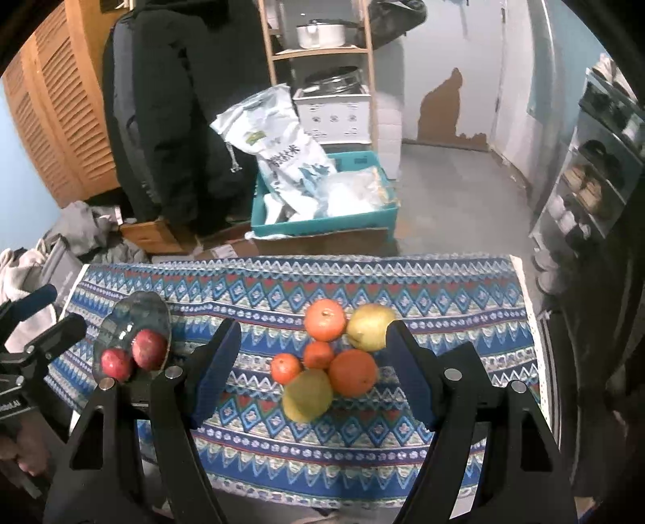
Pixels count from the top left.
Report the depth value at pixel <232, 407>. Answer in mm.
306
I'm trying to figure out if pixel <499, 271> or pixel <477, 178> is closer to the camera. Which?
pixel <499, 271>
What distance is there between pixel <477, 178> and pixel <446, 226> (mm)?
545
